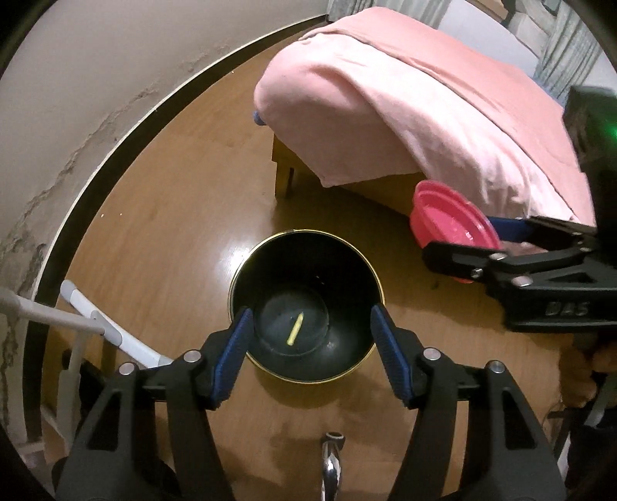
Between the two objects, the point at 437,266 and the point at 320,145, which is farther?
the point at 320,145

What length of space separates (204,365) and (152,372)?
2.2 centimetres

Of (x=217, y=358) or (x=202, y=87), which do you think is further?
(x=202, y=87)

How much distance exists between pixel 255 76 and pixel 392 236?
104.7 centimetres

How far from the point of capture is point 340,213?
70.8cm

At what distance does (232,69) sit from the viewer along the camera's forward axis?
96.0cm

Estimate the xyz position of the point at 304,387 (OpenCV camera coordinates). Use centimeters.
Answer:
(-1.1, 33.3, 50.7)

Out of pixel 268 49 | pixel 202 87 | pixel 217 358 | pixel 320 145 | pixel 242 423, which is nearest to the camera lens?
pixel 217 358

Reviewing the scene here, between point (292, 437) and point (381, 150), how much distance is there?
643 millimetres

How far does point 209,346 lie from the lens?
0.08 meters

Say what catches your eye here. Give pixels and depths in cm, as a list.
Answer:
- small yellow stick [295, 328]: 54.6 cm
- lid [451, 219]: 16.0 cm
- pink blanket [424, 104]: 27.3 cm

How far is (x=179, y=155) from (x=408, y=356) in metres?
0.87

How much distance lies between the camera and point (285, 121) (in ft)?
1.02

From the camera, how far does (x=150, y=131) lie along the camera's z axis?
673mm

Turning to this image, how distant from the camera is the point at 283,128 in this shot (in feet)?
1.07

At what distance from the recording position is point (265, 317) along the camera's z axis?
539mm

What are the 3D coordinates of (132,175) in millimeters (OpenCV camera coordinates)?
(-621, -265, 629)

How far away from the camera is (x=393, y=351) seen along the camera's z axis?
0.08m
